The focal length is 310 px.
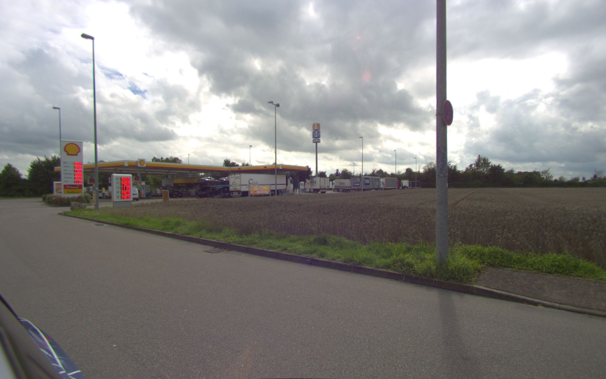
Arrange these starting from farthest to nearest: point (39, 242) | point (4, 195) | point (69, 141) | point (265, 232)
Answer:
point (4, 195)
point (69, 141)
point (39, 242)
point (265, 232)

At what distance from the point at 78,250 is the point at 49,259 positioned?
116cm

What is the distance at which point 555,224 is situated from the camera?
6.89 metres

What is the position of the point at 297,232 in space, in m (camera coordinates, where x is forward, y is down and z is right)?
(9.13, 1.24, -0.03)

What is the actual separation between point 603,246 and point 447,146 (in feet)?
9.41

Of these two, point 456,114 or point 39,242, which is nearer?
point 456,114

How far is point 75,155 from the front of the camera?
118ft

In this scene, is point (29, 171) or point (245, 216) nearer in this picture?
point (245, 216)

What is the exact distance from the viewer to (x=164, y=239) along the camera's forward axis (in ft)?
33.2

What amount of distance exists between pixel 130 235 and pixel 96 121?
1559 centimetres

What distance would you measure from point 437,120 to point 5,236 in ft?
46.2

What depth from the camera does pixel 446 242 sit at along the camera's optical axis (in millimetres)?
6157

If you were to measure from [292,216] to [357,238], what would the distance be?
297cm

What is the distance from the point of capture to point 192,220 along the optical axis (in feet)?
42.5

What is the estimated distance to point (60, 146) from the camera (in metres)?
41.7

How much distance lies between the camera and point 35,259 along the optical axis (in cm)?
712

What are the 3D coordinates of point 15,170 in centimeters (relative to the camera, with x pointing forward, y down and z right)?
(7034, -400, -6315)

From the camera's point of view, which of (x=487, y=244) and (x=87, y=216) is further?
(x=87, y=216)

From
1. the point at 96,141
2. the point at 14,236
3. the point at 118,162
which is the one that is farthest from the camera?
the point at 118,162

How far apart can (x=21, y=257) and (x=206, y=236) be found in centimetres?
427

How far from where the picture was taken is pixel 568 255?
4.95 metres

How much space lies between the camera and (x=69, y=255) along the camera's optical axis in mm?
7501

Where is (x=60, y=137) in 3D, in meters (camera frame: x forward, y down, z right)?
(41.78, -6.51, -31.56)
